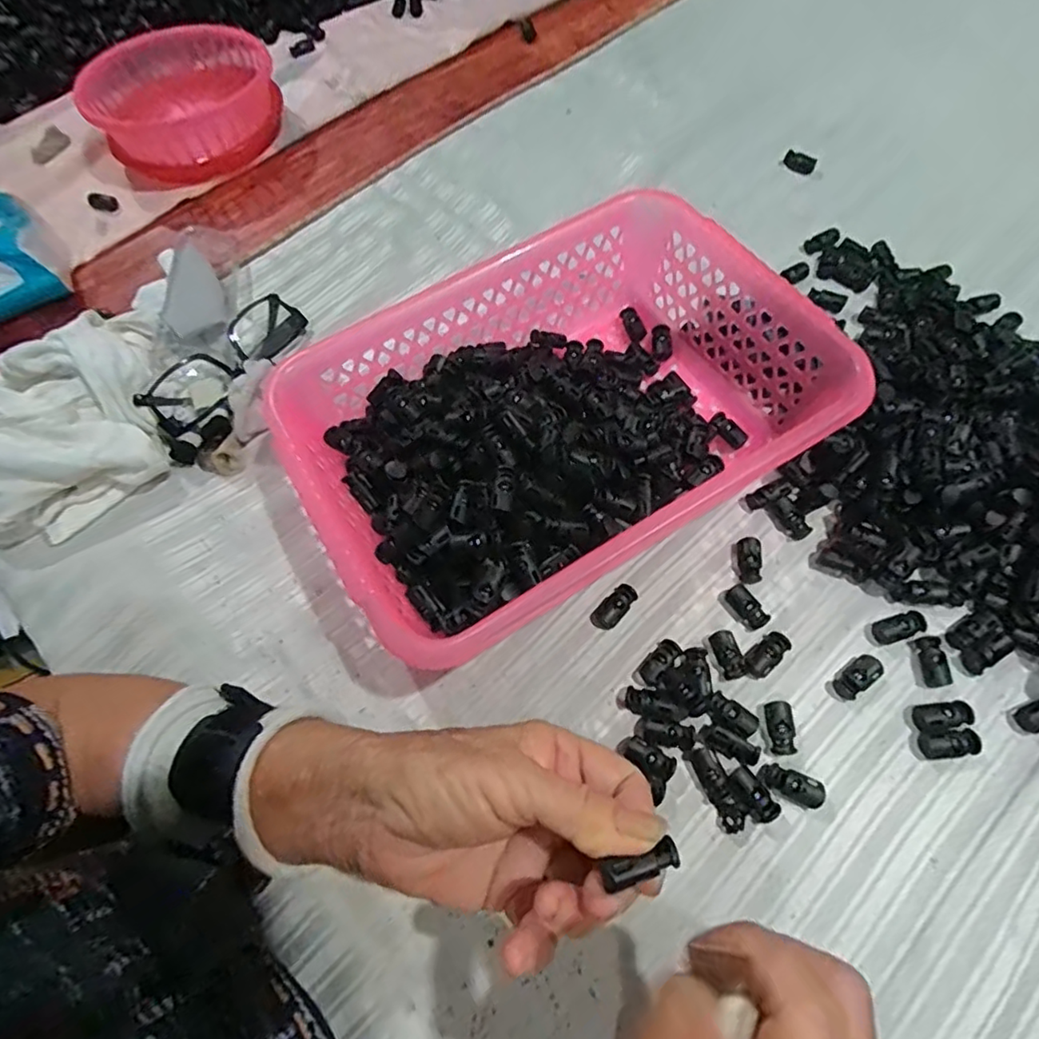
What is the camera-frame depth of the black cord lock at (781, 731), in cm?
31.3
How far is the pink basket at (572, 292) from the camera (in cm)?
36.7
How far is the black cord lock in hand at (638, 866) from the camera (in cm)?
20.1
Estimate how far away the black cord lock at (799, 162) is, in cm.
50.8
